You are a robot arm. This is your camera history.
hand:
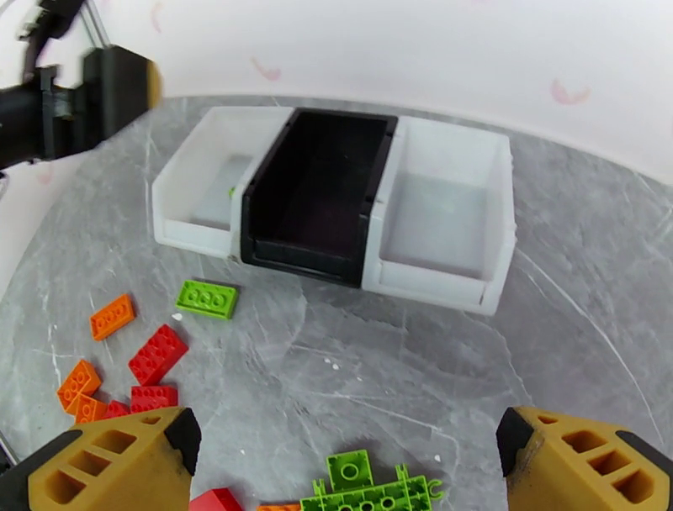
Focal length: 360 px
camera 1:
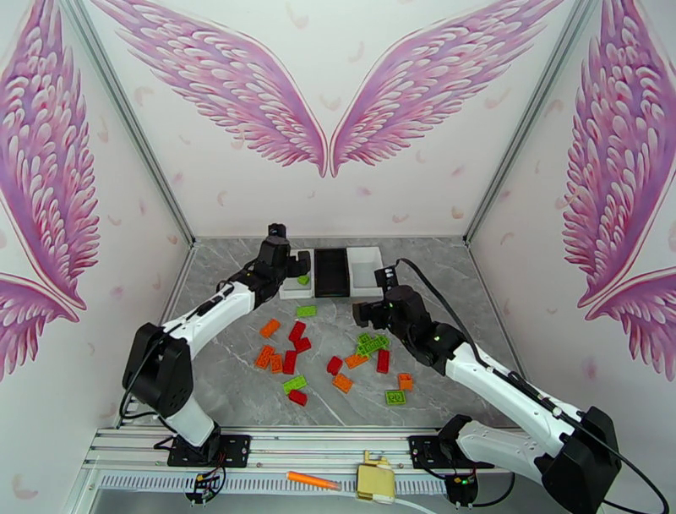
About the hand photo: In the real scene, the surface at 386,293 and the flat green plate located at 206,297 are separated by 18.1 cm, point to point.
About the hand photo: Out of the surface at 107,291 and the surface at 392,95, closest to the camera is the surface at 107,291.
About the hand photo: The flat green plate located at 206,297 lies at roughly 33.9 cm from the camera.
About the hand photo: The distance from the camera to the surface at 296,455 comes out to 26.1 cm.
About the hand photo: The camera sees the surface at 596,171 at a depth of 39.8 cm.
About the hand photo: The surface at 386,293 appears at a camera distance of 30.3 cm.
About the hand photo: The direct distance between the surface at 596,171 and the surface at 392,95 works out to 33.4 cm.
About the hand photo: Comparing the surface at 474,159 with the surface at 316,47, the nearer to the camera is the surface at 474,159.
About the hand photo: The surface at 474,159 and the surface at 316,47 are 30.5 cm apart.
